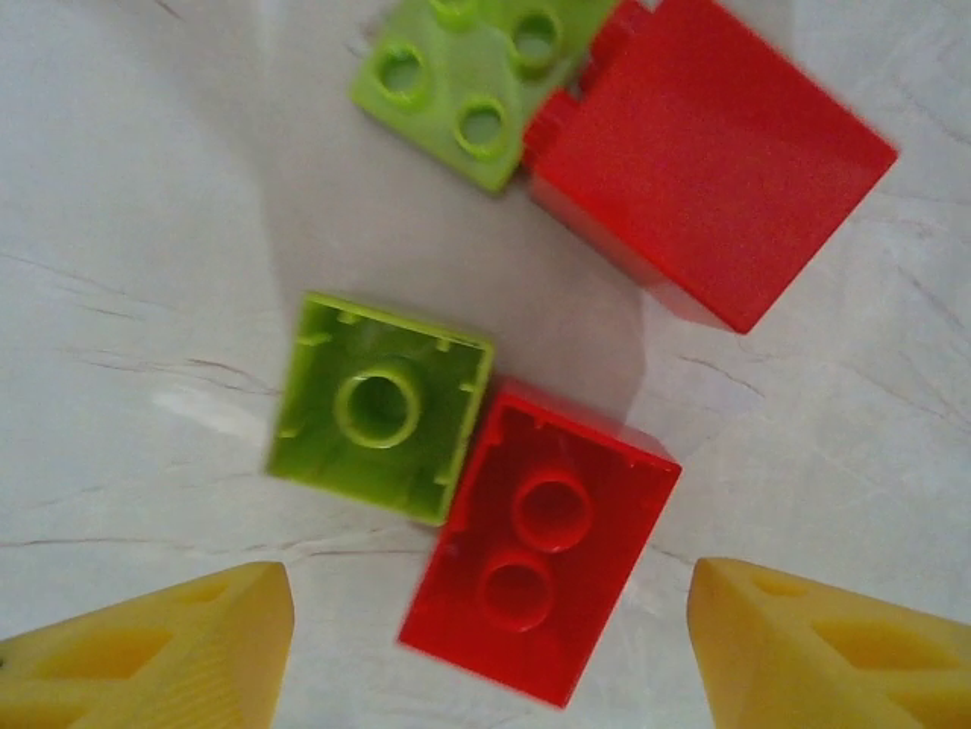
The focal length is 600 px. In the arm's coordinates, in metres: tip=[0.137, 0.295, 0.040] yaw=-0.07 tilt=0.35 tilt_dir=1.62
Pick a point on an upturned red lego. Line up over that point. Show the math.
Upturned red lego: at (539, 549)
Where the gripper would land: (490, 560)
Gap right in the picture ≈ 0.009 m
Gap up in the picture ≈ 0.004 m
Picture right, in the arm's axes = (cos(yaw), sin(yaw)) = (cos(-0.07), sin(-0.07)) = (0.998, -0.070)
Picture up, in the arm's axes = (-sin(yaw), cos(yaw)) = (0.070, 0.998)
Move = gap right * picture right + gap up * picture up = 0.009 * (0.998, -0.070) + 0.004 * (0.070, 0.998) = (0.009, 0.003) m
Target = tip + move = (0.137, 0.295) + (0.009, 0.003) = (0.146, 0.298) m
Distance to move = sqrt(0.009^2 + 0.003^2) = 0.009 m
Already lined up (within 0.02 m)? 0.009 < 0.02, so yes
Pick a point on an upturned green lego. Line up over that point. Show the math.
Upturned green lego: at (381, 407)
Where the gripper would land: (490, 560)
Gap right in the picture ≈ -0.021 m
Gap up in the picture ≈ 0.026 m
Picture right, in the arm's axes = (cos(yaw), sin(yaw)) = (cos(-0.07), sin(-0.07)) = (0.998, -0.070)
Picture up, in the arm's axes = (-sin(yaw), cos(yaw)) = (0.070, 0.998)
Move = gap right * picture right + gap up * picture up = -0.021 * (0.998, -0.070) + 0.026 * (0.070, 0.998) = (-0.019, 0.027) m
Target = tip + move = (0.137, 0.295) + (-0.019, 0.027) = (0.118, 0.322) m
Distance to move = sqrt((-0.019)^2 + 0.027^2) = 0.033 m
Already lined up (within 0.02 m)? 0.033 >= 0.02, so no
